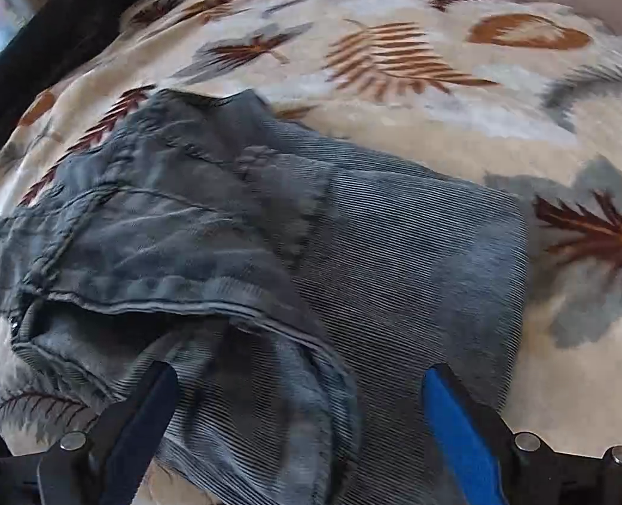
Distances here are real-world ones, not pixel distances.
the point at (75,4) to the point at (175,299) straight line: 706 millimeters
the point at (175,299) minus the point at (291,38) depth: -237 millimeters
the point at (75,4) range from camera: 460 millimeters
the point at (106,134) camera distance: 337 millimeters
